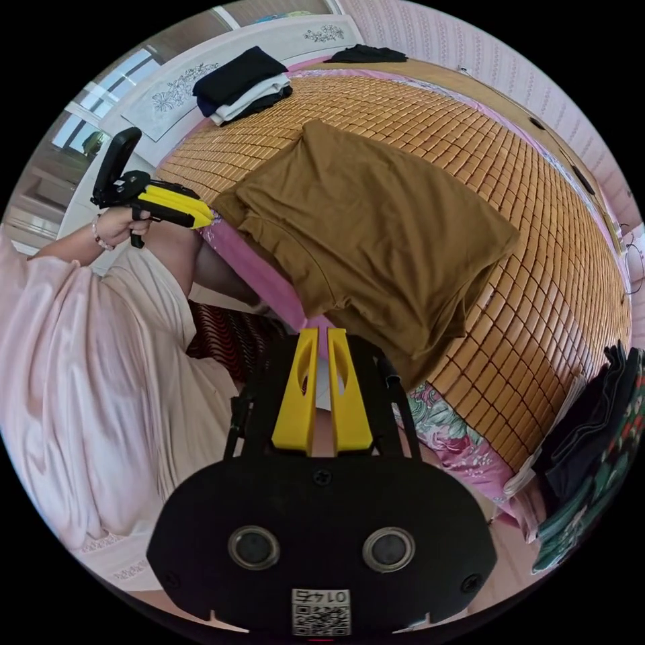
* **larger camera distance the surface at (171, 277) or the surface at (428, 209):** the surface at (171, 277)
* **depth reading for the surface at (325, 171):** 226 millimeters
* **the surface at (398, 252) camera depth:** 197 millimeters
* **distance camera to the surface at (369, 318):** 198 millimeters
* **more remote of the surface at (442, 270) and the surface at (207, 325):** the surface at (207, 325)
